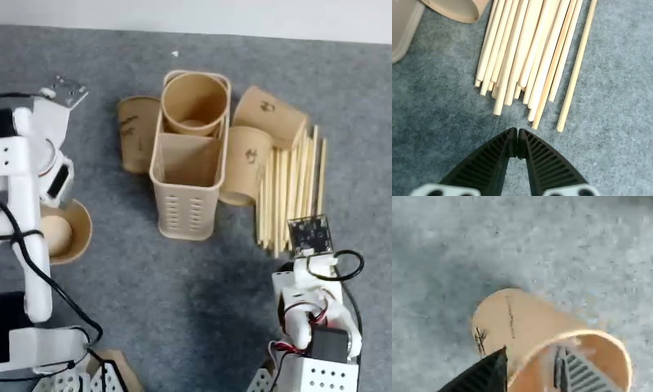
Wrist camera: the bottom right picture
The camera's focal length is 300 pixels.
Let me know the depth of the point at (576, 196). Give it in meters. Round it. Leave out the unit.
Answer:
0.19
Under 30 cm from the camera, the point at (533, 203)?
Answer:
Yes
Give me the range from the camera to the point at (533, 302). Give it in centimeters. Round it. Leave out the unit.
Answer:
19
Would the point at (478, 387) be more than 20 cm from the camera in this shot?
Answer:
No
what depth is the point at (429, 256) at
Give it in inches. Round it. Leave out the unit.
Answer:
8
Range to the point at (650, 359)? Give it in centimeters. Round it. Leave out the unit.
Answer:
23
